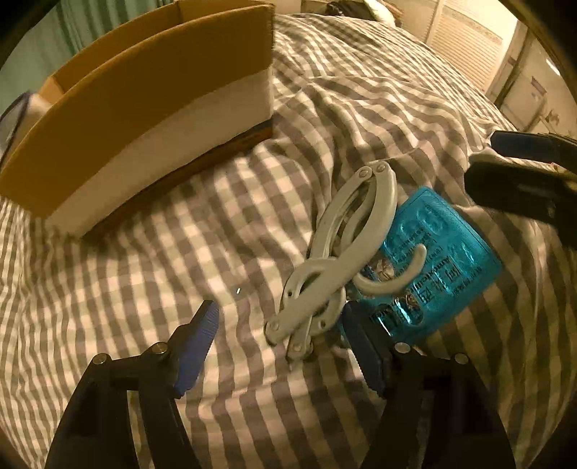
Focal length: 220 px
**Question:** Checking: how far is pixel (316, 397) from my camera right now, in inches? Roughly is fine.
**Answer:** roughly 4 inches

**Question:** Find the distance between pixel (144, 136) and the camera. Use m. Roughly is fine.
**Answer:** roughly 0.09 metres

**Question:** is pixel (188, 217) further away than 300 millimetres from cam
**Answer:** no

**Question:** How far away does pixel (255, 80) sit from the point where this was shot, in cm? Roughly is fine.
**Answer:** roughly 10 centimetres

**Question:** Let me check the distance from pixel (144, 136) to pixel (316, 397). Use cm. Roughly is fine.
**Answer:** roughly 16 centimetres

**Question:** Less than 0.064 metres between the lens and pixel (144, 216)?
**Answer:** no

